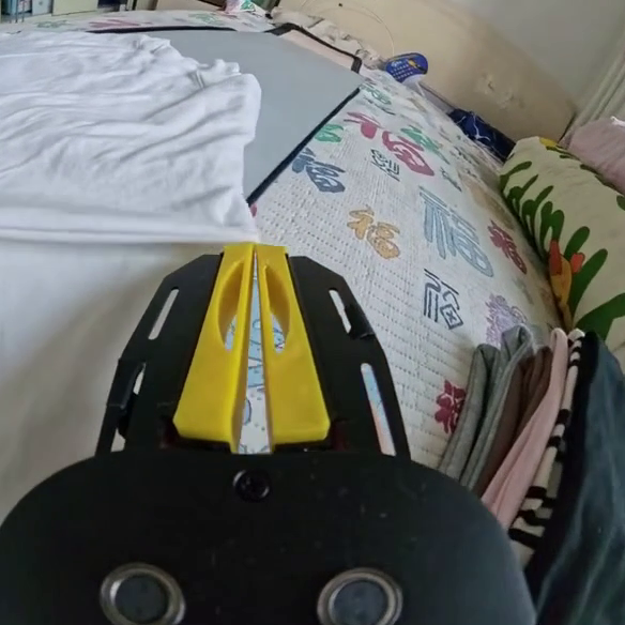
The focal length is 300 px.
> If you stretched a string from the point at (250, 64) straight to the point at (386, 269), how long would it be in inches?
~26.5 in.
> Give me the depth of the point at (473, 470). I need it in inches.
~10.1 in.
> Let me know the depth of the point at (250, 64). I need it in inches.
~24.2 in.
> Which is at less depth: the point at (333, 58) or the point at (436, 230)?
The point at (436, 230).
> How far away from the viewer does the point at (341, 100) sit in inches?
~28.9 in.
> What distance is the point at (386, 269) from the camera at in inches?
~15.2 in.
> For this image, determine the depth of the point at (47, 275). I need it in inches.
~6.2 in.
